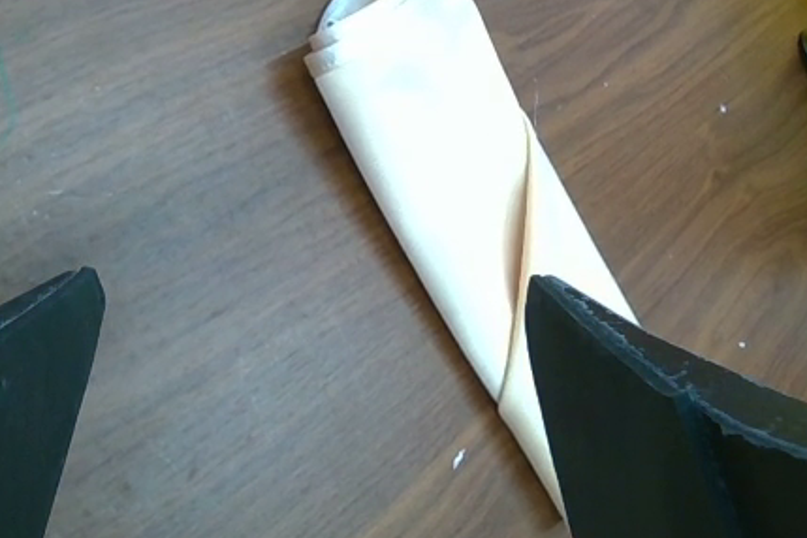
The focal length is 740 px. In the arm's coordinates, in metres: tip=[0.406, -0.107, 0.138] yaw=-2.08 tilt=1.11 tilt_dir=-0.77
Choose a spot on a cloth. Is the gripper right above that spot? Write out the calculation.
Cloth: pixel (403, 61)
Spot straight below the gripper: (153, 303)
Gap right in the picture ≈ 0.084 m
Gap up in the picture ≈ 0.093 m
Picture right, in the arm's axes = (cos(yaw), sin(yaw)) = (cos(-2.08), sin(-2.08)) = (-0.487, -0.873)
Picture up, in the arm's axes = (-sin(yaw), cos(yaw)) = (0.873, -0.487)
Move = gap right * picture right + gap up * picture up = 0.084 * (-0.487, -0.873) + 0.093 * (0.873, -0.487) = (0.040, -0.119) m
New position = tip + move = (0.406, -0.107) + (0.040, -0.119) = (0.446, -0.226) m
Length of the move = sqrt(0.040^2 + (-0.119)^2) = 0.126 m
Lined up (within 0.02 m)? 0.126 >= 0.02, so no
